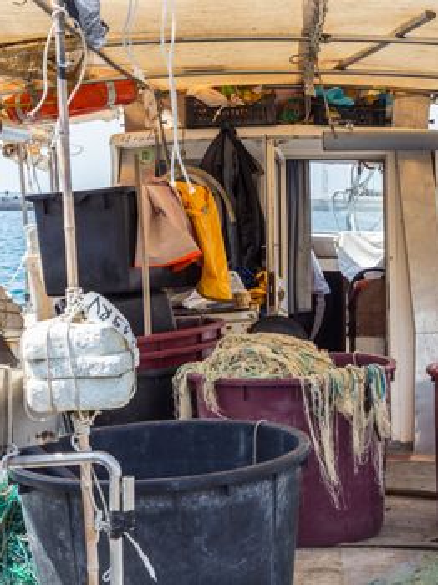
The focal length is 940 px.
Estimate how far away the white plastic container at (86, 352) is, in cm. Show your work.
Edges: (79, 290), (79, 411)
True size ≈ 28.5 cm
Size in pixels = 411 - 290 = 121 px
Distance from the camera = focal length * true size / size in pixels = 940 * 28.5 / 121 = 221.4 cm
